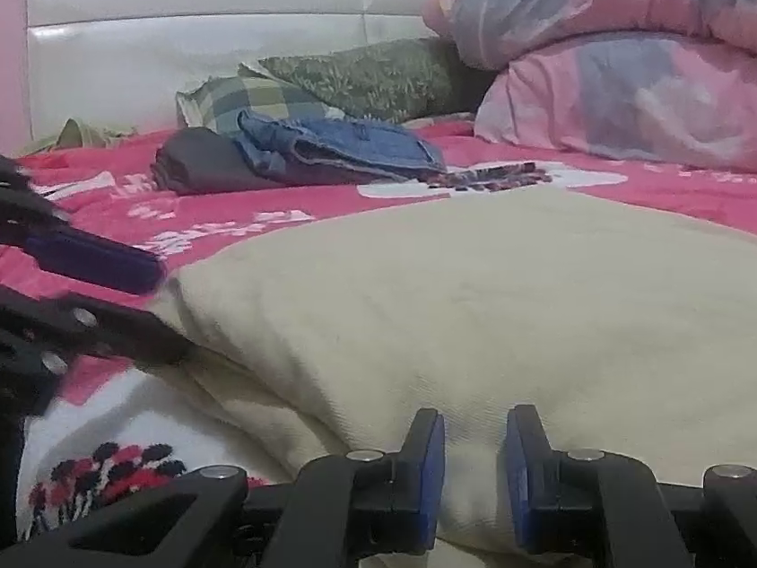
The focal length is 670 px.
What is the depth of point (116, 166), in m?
0.691
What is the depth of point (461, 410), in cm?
15.2
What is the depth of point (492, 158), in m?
0.814
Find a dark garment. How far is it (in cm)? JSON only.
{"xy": [297, 152], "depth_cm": 61.6}
